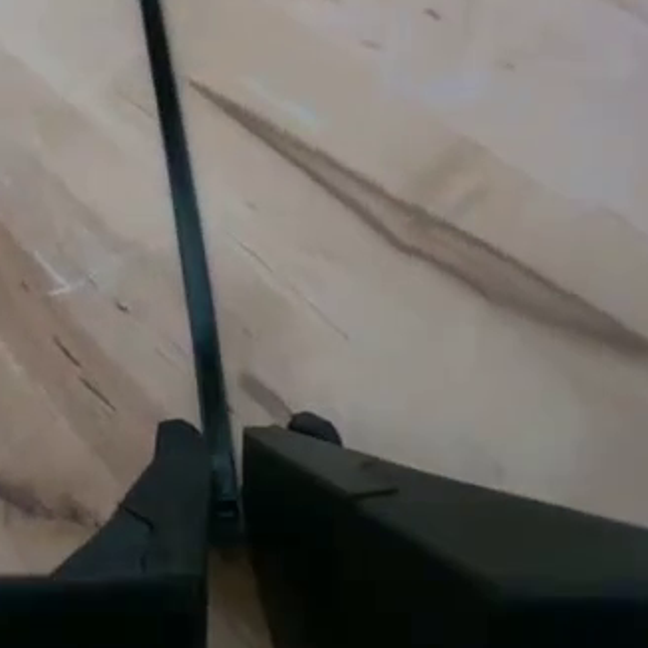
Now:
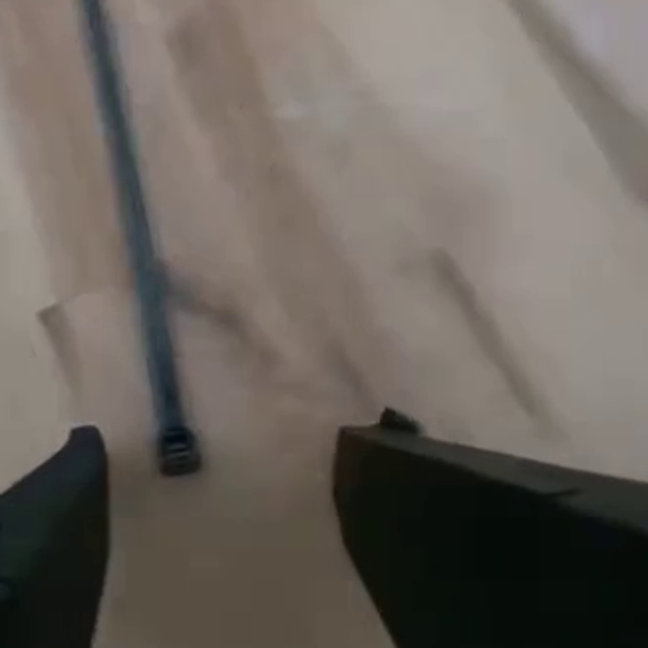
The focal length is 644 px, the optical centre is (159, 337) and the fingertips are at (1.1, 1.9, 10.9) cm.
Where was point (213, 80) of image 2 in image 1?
out of view
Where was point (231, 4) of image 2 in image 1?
out of view
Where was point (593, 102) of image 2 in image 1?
[327, 177]
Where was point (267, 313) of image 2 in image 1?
[103, 490]
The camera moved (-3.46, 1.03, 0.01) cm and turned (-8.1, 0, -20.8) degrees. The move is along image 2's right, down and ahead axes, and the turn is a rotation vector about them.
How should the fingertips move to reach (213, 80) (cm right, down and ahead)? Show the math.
Same point in image 1: out of view, so can't triangulate
Depth: about 12.6 cm
Right of the camera = (x - centre x) * depth / focal length = (213 - 159) * 12.6 / 644 = 1.1 cm
Down from the camera = (y - centre y) * depth / focal length = (80 - 337) * 12.6 / 644 = -5.0 cm
From the fingertips = (right, down, depth) - fingertips = (1.1, -5.0, 12.6) - (1.1, 1.9, 10.9) = (0.0, -6.9, 1.7) cm
Between the fingers? no
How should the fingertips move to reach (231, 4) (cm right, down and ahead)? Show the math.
Same point in image 1: out of view, so can't triangulate
Depth: about 12.9 cm
Right of the camera = (x - centre x) * depth / focal length = (231 - 159) * 12.9 / 644 = 1.4 cm
Down from the camera = (y - centre y) * depth / focal length = (4 - 337) * 12.9 / 644 = -6.7 cm
From the fingertips = (right, down, depth) - fingertips = (1.4, -6.7, 12.9) - (1.1, 1.9, 10.9) = (0.3, -8.6, 2.0) cm
Between the fingers? no
